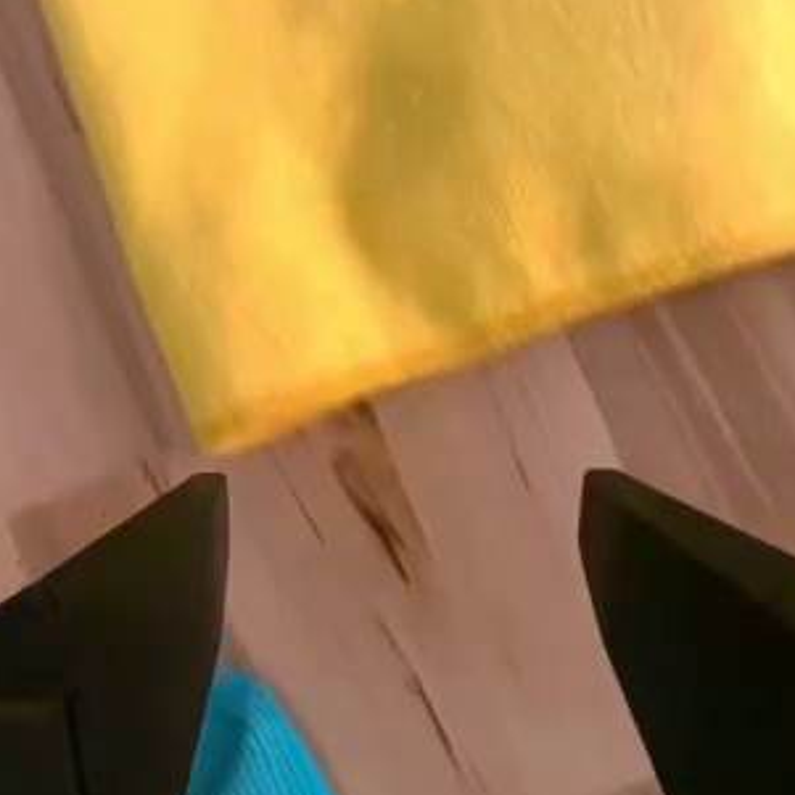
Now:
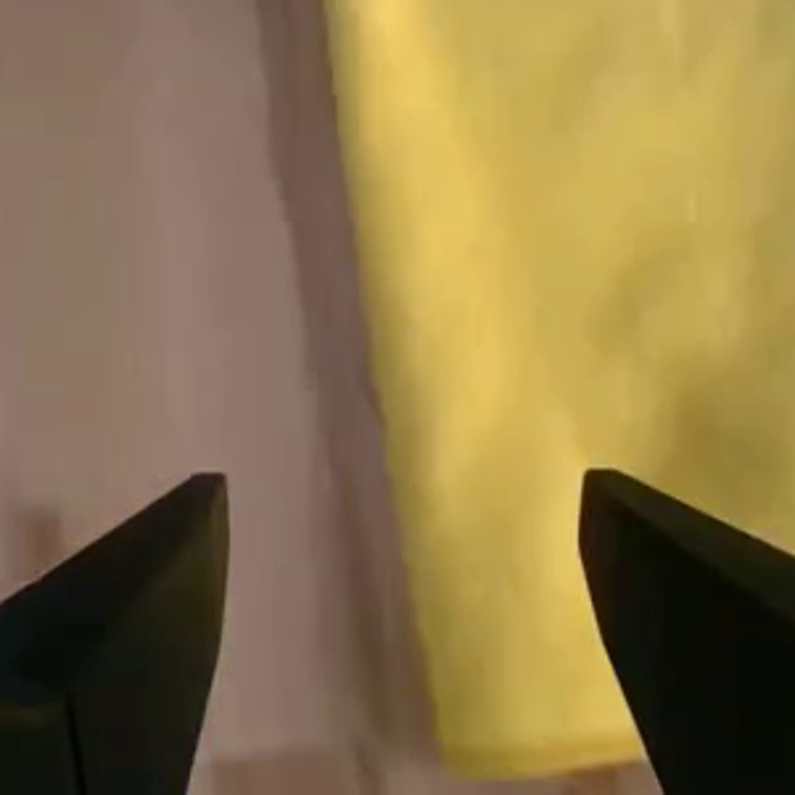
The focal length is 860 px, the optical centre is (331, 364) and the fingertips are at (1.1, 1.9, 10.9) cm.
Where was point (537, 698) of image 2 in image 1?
[255, 355]
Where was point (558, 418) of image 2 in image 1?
[255, 95]
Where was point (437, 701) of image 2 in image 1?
[179, 392]
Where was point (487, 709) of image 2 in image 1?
[212, 380]
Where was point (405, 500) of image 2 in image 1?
[116, 212]
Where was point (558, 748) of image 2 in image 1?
[285, 392]
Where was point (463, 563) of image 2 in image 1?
[169, 247]
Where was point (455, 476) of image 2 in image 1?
[157, 172]
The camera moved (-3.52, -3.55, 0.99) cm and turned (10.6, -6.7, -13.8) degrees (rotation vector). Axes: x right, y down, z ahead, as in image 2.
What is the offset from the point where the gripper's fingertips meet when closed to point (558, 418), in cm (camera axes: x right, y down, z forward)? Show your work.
Match in image 1: (255, 95)
Lens distortion: small
Without the rotation = (255, 95) rotated by (-10.6, 6.7, 13.8) degrees = (401, 263)
Disparity in x = 401 − 558 = -157 px
Pixels from centre = 401 − 331 = 70 px
Depth = (focal length × move right − pixels from centre × move ahead) ÷ disparity = (860 × (-3.52) − 70 × 0.99) ÷ (-157) = (-3027.2 − 69.3) ÷ (-157) = -3096.5 ÷ (-157) = 19.7 cm
Right of the camera = (x − centre x) × depth ÷ focal length = (558 − 331) × 19.7 ÷ 860 = 5.2 cm
Down from the camera = (y − centre y) × depth ÷ focal length = (418 − 364) × 19.7 ÷ 860 = 1.2 cm
From the fingertips = (right, down, depth) − fingertips = (5.2, 1.2, 19.7) − (1.1, 1.9, 10.9) = (4.1, -0.7, 8.8) cm
Between the fingers? no
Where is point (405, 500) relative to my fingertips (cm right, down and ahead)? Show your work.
Match in image 1: (116, 212)
Lens distortion: small
Without the rotation = (116, 212) rotated by (-10.6, 6.7, 13.8) degrees = (245, 340)
Disparity in x = 245 − 405 = -160 px
Pixels from centre = 245 − 331 = -86 px
Depth = (focal length × move right − pixels from centre × move ahead) ÷ disparity = (860 × (-3.52) − (-86) × 0.99) ÷ (-160) = (-3027.2 − (-85.14)) ÷ (-160) = -2942.06 ÷ (-160) = 18.4 cm
Right of the camera = (x − centre x) × depth ÷ focal length = (405 − 331) × 18.4 ÷ 860 = 1.6 cm
Down from the camera = (y − centre y) × depth ÷ focal length = (500 − 364) × 18.4 ÷ 860 = 2.9 cm
From the fingertips = (right, down, depth) − fingertips = (1.6, 2.9, 18.4) − (1.1, 1.9, 10.9) = (0.5, 1.0, 7.5) cm
Between the fingers? no
